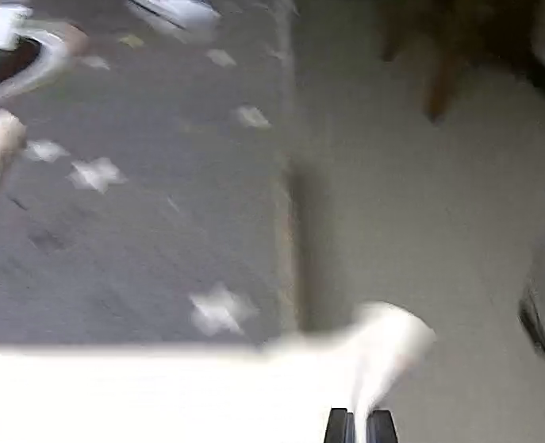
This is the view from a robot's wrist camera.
1. If you measured straight from pixel [417, 37] to the shirt located at [1, 415] with a ruler, what would you get?
[a] 0.726 m [b] 1.968 m [c] 3.241 m [d] 1.195 m
c
2. Can you estimate how far pixel [276, 306] is from pixel [344, 128]?
[a] 0.336 m [b] 0.592 m [c] 1.839 m [d] 1.043 m
c
3. Say the depth of the shirt located at [1, 415].
[a] 0.175 m [b] 0.090 m [c] 0.024 m [d] 0.046 m
a
4. How far does the camera sit from pixel [417, 37]?
[a] 3.098 m [b] 6.187 m
a
5. Which is nearest the camera out of pixel [276, 306] and pixel [344, 128]?
[a] pixel [344, 128] [b] pixel [276, 306]
b
